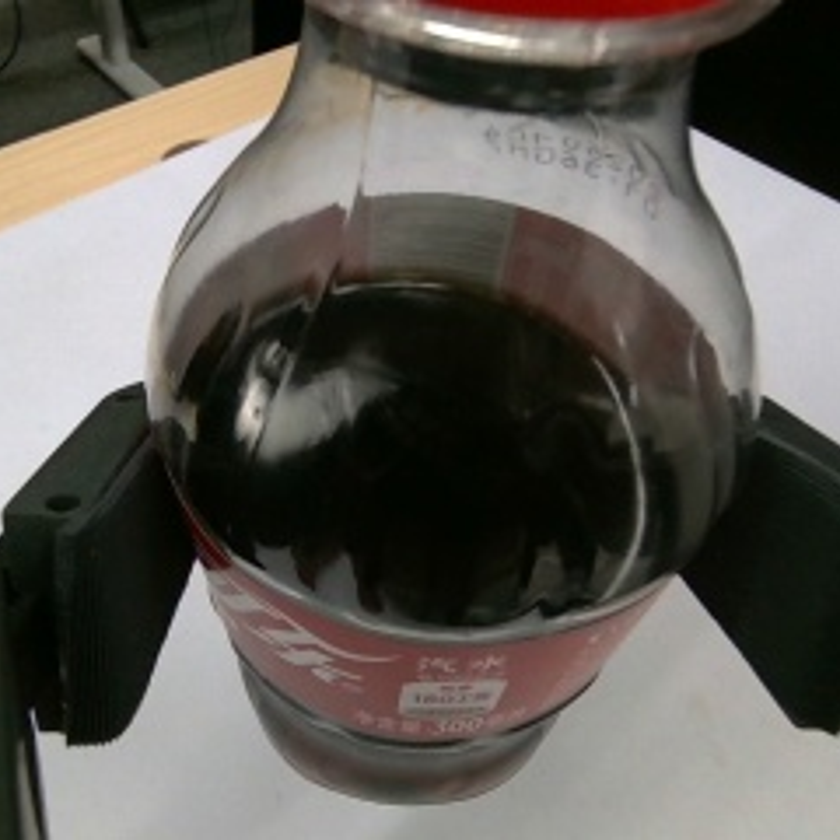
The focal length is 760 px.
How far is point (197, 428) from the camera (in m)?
0.08
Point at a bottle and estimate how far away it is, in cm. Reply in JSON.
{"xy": [453, 358], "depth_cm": 6.6}
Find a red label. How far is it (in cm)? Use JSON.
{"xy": [404, 691], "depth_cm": 8.0}
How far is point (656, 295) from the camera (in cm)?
6.7
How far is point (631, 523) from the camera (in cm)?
7.1
